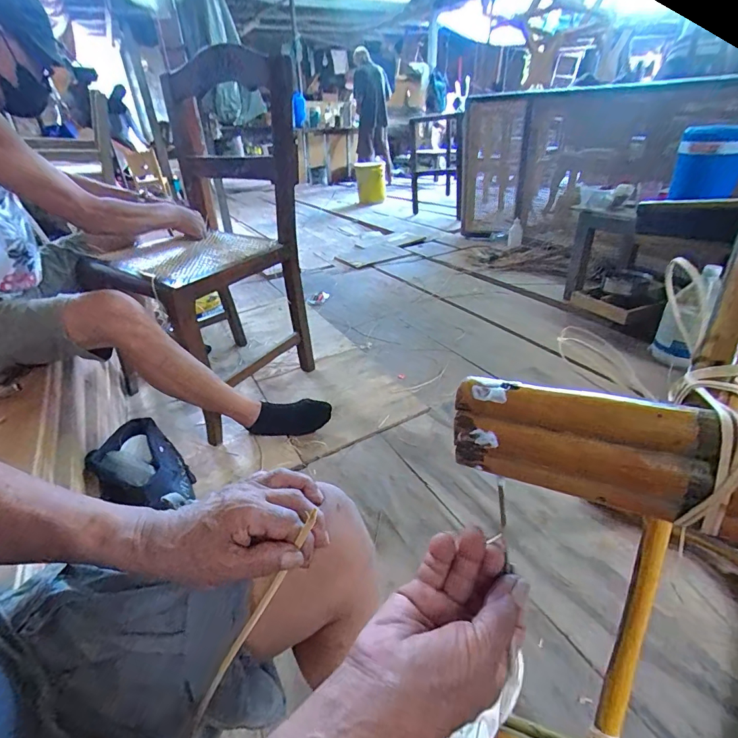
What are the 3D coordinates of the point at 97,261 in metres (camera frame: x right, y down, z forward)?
(-0.749, -0.297, 1.135)

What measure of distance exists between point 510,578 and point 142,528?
26.1cm

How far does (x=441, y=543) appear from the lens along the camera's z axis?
0.280 m

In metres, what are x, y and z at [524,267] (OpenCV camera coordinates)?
(0.792, -0.516, 2.102)

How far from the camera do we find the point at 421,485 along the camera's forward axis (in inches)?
37.84

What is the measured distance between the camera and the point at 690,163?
1.338 m

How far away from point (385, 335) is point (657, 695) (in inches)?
50.13

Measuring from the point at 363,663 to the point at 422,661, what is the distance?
34 mm

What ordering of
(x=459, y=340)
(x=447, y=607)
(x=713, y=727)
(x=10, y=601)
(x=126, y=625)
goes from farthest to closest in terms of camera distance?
1. (x=459, y=340)
2. (x=713, y=727)
3. (x=10, y=601)
4. (x=126, y=625)
5. (x=447, y=607)

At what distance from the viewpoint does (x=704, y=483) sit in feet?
0.708

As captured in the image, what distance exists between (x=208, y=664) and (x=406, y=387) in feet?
3.392

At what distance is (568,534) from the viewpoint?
832 millimetres

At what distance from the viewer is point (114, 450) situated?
85.4 centimetres

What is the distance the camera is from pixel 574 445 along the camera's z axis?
0.247 meters

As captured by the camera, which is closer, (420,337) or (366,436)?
(366,436)

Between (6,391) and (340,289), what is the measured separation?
4.813 ft

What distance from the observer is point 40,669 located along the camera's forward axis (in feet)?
0.936

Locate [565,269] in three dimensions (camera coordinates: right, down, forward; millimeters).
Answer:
(978, -493, 2046)

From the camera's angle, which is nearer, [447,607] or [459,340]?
[447,607]

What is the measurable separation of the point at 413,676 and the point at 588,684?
601mm

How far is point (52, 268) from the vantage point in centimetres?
112.8

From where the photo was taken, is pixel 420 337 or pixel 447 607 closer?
pixel 447 607

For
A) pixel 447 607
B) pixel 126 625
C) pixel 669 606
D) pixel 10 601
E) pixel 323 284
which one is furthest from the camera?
pixel 323 284
